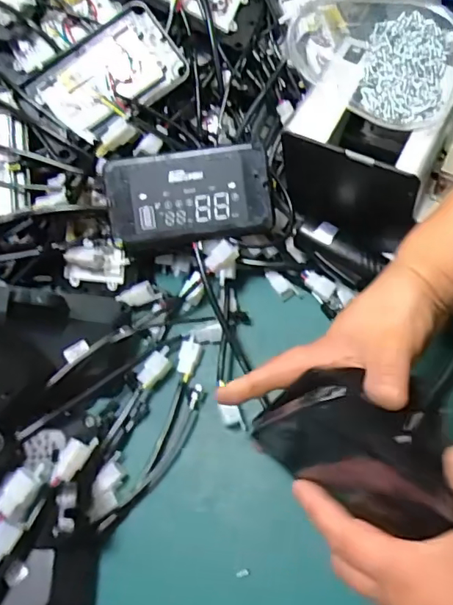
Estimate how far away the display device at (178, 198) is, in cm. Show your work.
Edge pixels: (108, 209), (269, 188)
Physical span ≈ 15.3 cm
Span in the image = √((269 - 108)² + (209 - 188)²) = 162 px
Focal length ≈ 520 px
Distance from the camera = focal length × physical span / span in the image = 520 × 15.3 / 162 = 49.1 cm
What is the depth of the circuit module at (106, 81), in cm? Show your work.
Edge pixels: (53, 118), (166, 32)
Physical span ≈ 13.7 cm
Span in the image = √((166 - 53)² + (118 - 32)²) = 142 px
Distance from the camera = focal length × physical span / span in the image = 520 × 13.7 / 142 = 50.2 cm
